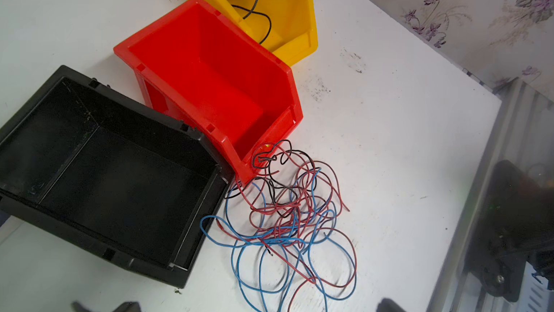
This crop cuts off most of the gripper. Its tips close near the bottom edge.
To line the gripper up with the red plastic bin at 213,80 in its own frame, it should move 62 mm to the left and 43 mm up.
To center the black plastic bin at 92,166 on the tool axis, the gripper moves 181 mm to the left and 26 mm down.
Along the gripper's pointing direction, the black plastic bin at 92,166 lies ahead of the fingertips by 179 mm.
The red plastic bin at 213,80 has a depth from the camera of 338 mm.
